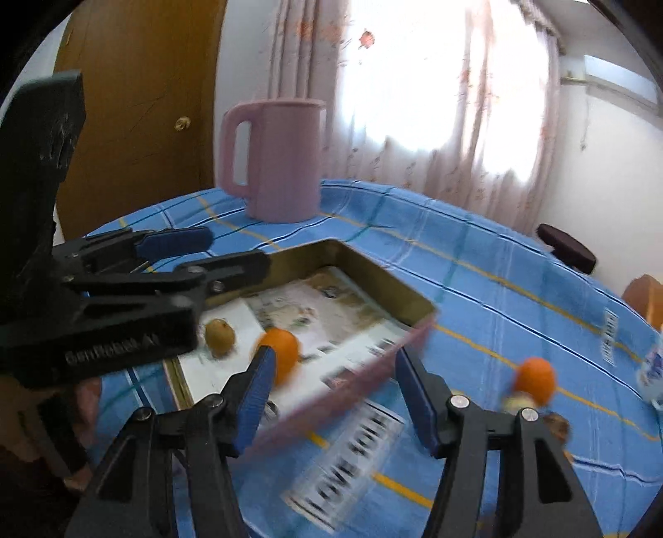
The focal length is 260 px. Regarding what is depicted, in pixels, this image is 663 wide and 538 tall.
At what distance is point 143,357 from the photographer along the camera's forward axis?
0.208 ft

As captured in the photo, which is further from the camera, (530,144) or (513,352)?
(530,144)

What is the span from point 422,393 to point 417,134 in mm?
1314

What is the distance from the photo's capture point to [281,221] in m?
0.416

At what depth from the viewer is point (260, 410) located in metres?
0.088

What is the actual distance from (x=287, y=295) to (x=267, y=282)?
0.083ft

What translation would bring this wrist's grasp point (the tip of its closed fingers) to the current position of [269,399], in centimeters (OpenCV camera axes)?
(-4.7, 4.5, 3.4)

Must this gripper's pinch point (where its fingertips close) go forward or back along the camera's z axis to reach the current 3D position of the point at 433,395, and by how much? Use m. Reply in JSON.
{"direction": "back", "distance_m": 0.050}

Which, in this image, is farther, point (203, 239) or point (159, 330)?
point (203, 239)

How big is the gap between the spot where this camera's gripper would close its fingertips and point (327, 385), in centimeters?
6.1

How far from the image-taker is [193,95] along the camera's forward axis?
2.226ft

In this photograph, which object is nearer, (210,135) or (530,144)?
(210,135)

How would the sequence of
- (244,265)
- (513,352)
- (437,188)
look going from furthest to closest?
(437,188) → (513,352) → (244,265)

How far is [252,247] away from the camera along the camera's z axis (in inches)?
12.84

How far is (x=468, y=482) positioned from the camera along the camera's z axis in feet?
0.135

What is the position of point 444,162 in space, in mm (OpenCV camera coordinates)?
(603, -672, 1179)

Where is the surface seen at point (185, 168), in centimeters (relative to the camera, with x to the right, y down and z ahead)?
(-61.8, -48.1, 83.8)

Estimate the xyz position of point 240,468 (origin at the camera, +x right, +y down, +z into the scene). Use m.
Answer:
(-0.058, 0.114, 0.119)

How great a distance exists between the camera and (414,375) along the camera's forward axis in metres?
0.091

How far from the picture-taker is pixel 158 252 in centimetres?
13.6

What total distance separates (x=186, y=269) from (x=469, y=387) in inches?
8.55

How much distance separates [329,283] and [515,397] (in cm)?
21.7

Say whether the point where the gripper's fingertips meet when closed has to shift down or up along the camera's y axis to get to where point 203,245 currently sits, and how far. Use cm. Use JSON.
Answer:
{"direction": "up", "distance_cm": 6.5}

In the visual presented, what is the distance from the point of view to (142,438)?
0.162ft

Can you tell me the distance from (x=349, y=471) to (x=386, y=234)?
0.343 meters

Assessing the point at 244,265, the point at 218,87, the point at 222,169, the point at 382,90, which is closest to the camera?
the point at 244,265

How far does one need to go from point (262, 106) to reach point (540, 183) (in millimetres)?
2344
